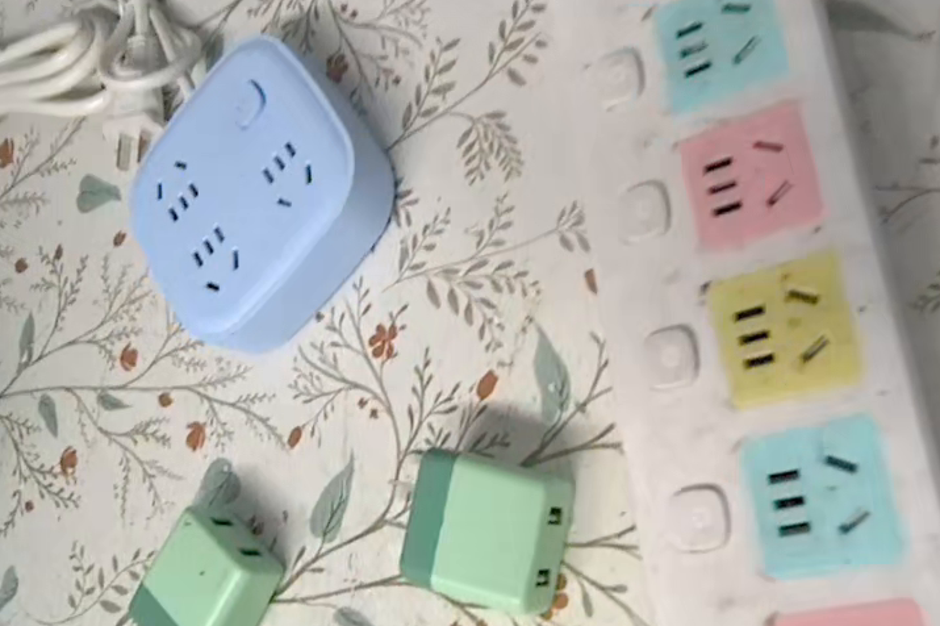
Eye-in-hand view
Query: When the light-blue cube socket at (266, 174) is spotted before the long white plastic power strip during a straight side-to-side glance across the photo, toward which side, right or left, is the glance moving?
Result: right
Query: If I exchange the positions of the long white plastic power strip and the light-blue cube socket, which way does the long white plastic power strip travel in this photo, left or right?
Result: left
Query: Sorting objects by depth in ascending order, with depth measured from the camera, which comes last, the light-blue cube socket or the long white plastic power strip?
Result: the light-blue cube socket
